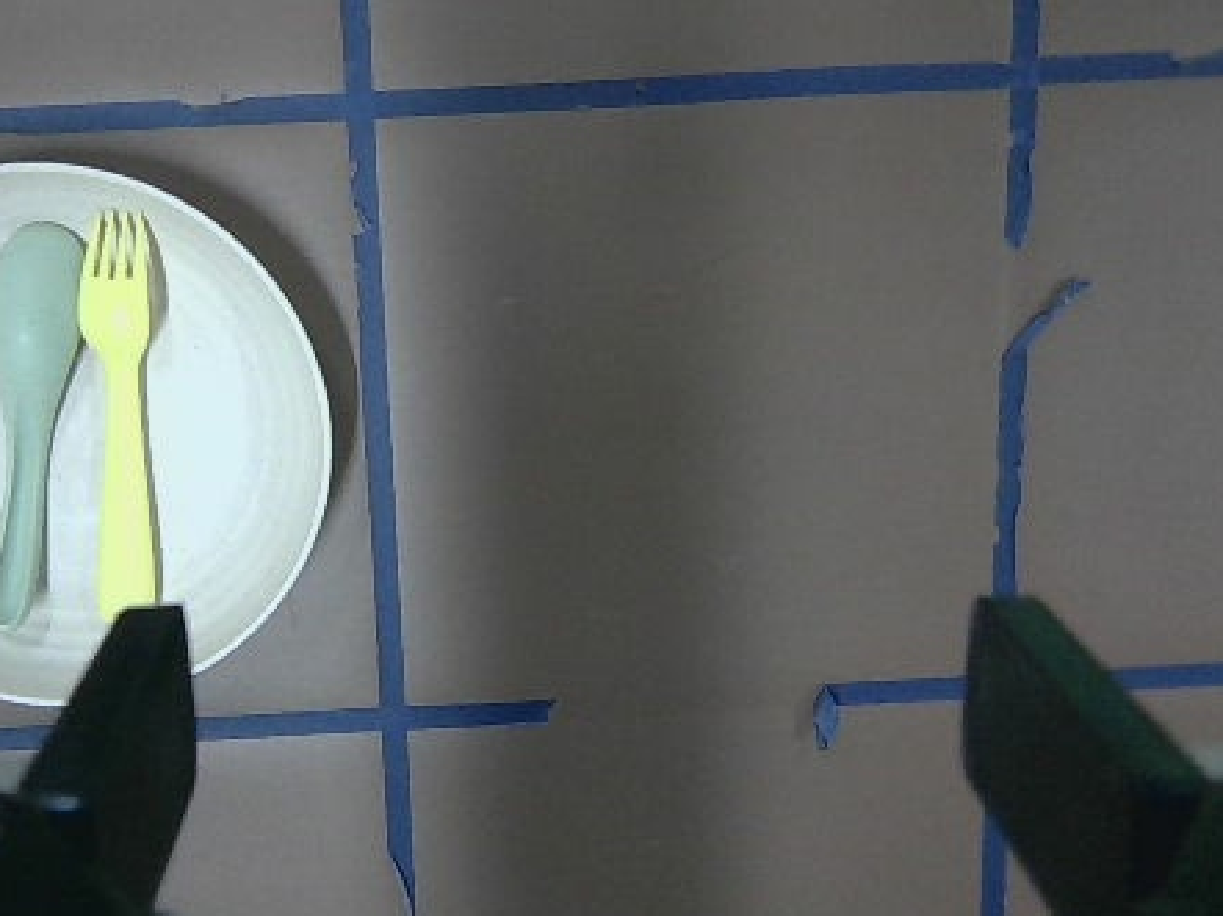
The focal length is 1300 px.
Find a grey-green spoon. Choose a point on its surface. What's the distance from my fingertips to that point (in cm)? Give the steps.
Where the fingertips would meet: at (574, 636), depth ≈ 15.9 cm
Grey-green spoon: at (31, 291), depth ≈ 46.6 cm
Forward = object depth − fingertip depth = 46.6 − 15.9 = 30.7 cm
Right of the fingertips ≈ -17.3 cm
Down from the fingertips ≈ -4.9 cm
Total distance = √(forward² + right² + down²) = √(30.7² + (-17.3)² + (-4.9)²) = 35.6 cm
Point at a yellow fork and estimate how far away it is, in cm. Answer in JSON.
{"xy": [117, 258], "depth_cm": 46.5}
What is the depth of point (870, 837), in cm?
52.2
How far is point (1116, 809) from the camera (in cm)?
11.0
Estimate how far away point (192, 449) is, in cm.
48.8
